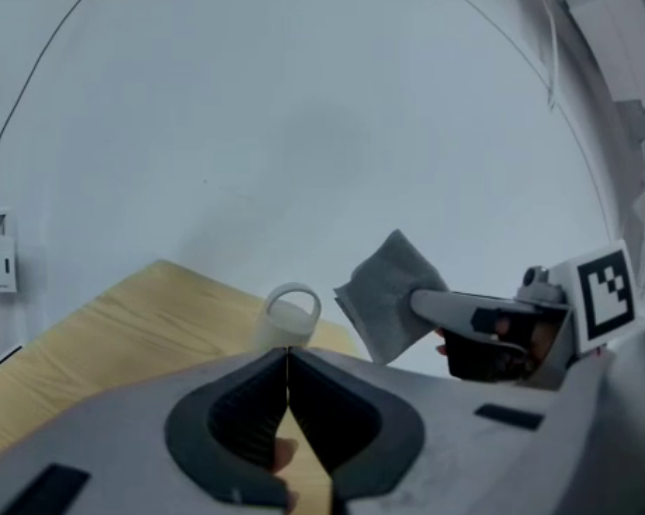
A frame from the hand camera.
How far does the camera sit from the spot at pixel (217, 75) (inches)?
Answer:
14.9
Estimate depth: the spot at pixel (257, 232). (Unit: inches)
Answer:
20.5
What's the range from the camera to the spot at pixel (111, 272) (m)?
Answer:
0.447
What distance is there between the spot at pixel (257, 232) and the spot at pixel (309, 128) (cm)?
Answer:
29.9
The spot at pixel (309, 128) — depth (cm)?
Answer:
47.6
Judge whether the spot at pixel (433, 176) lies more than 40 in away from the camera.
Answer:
no
